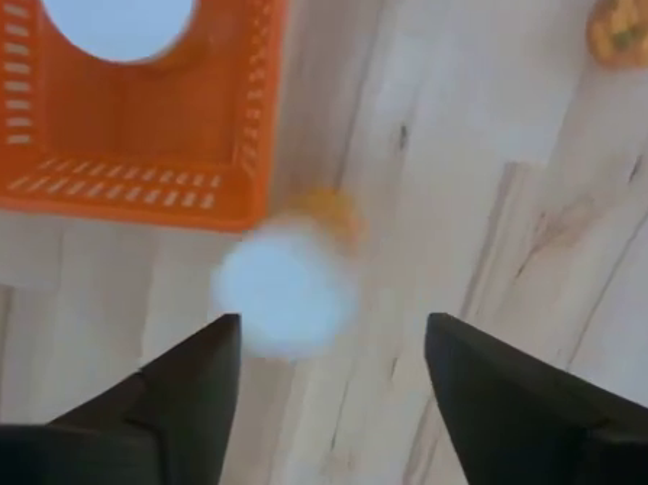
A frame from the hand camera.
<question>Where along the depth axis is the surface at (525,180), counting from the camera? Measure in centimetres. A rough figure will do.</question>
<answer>Somewhere near 24 cm.</answer>
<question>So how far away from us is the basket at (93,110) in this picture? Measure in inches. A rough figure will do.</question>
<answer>It's about 8 in away.</answer>
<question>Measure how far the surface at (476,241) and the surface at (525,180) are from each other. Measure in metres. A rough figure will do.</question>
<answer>About 0.04 m, straight-line.</answer>
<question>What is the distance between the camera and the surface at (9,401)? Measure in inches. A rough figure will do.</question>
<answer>Around 9 in.</answer>
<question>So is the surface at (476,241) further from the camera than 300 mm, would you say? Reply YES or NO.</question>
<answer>NO</answer>
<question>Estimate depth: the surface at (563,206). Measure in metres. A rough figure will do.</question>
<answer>Looks like 0.24 m.</answer>
